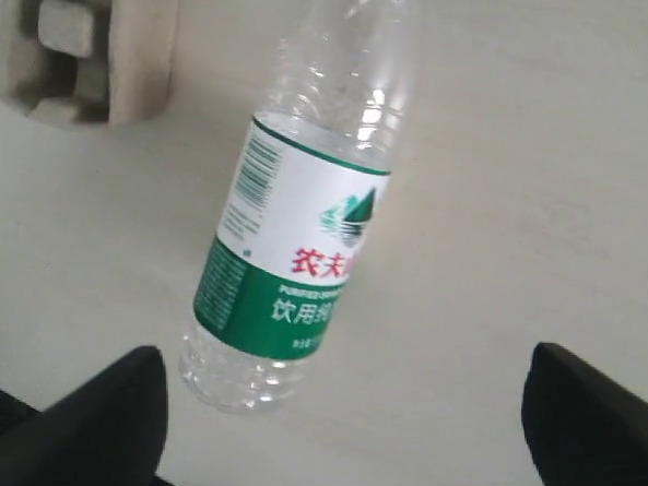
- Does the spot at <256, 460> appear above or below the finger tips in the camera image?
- below
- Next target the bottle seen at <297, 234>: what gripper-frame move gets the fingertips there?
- left 1.8 centimeters, up 0.0 centimeters, forward 9.6 centimeters
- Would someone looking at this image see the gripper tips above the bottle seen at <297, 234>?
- no
